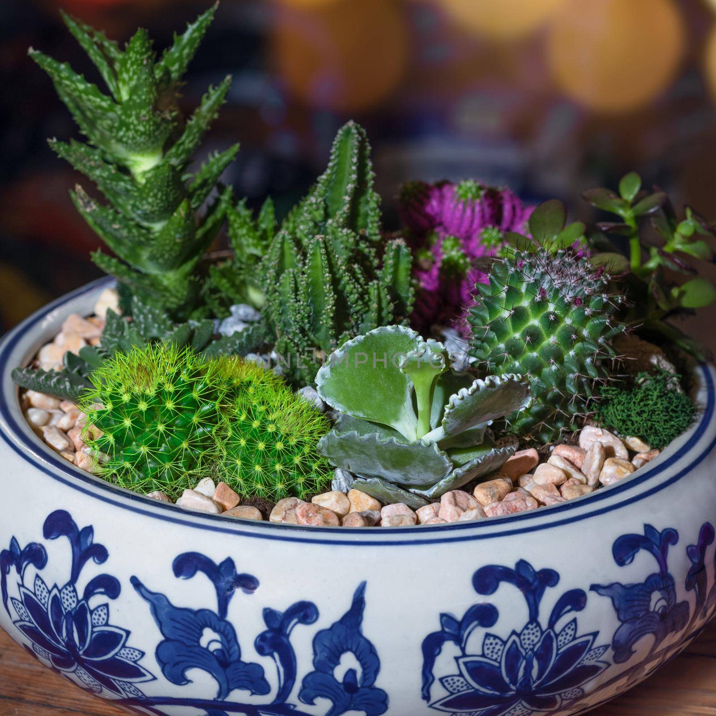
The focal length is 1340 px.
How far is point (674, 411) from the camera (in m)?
0.500
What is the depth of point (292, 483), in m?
0.474
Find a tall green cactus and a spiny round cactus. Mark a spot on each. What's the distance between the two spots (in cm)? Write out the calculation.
Tall green cactus: pixel (143, 160), depth ≈ 54.7 cm
Spiny round cactus: pixel (546, 335), depth ≈ 47.2 cm
Difference across the image ≈ 17.1 cm
Depth difference = 54.7 − 47.2 = 7.5 cm
Straight-line distance = √(difference across the image² + depth difference²) = √(17.1² + 7.5²) = 18.7 cm
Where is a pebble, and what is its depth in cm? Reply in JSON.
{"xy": [594, 462], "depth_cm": 47.9}
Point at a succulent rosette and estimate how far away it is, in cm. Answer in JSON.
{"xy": [411, 416], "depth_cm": 46.5}
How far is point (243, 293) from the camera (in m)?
0.586
